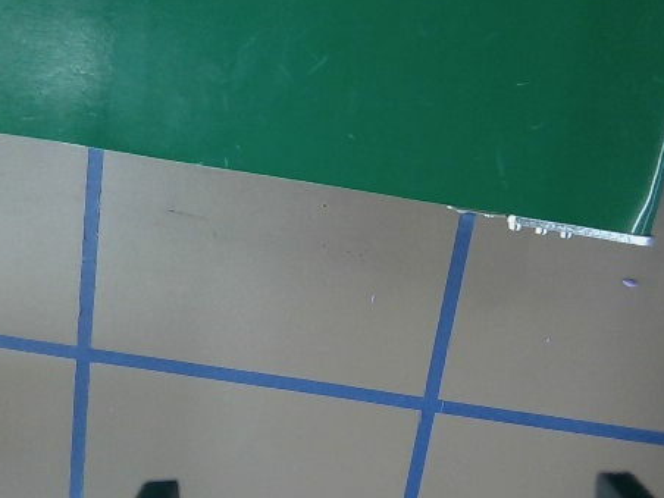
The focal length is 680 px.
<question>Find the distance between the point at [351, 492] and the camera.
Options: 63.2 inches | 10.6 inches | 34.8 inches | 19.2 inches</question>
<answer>19.2 inches</answer>
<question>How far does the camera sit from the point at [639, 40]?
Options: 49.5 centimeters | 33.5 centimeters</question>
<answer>33.5 centimeters</answer>
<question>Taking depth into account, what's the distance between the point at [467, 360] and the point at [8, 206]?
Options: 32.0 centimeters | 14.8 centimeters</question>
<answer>32.0 centimeters</answer>
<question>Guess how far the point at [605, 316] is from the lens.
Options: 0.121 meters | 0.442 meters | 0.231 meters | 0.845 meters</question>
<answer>0.442 meters</answer>
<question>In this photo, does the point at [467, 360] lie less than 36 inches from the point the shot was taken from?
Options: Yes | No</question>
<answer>Yes</answer>
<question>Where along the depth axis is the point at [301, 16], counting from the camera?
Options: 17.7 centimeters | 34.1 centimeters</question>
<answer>34.1 centimeters</answer>
